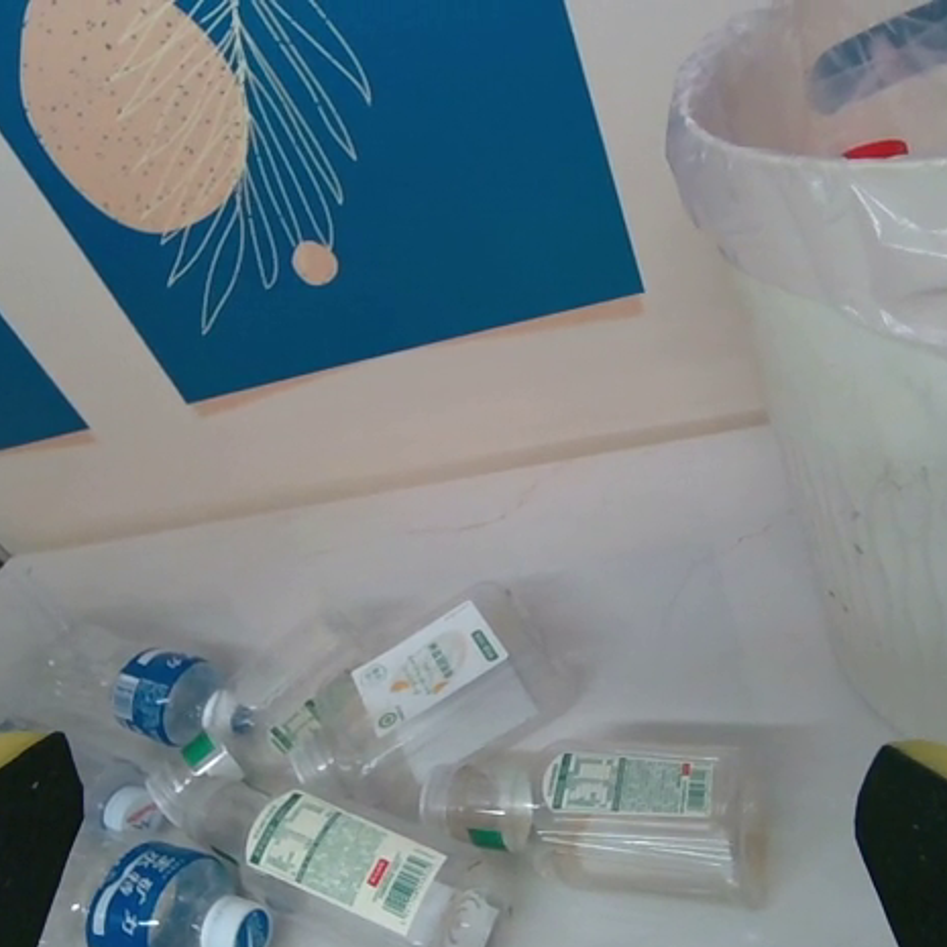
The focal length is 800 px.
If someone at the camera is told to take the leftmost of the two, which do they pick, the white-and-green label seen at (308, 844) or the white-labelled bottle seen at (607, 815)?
The white-and-green label

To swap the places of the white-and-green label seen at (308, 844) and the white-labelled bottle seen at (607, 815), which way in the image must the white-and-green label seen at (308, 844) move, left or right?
Right

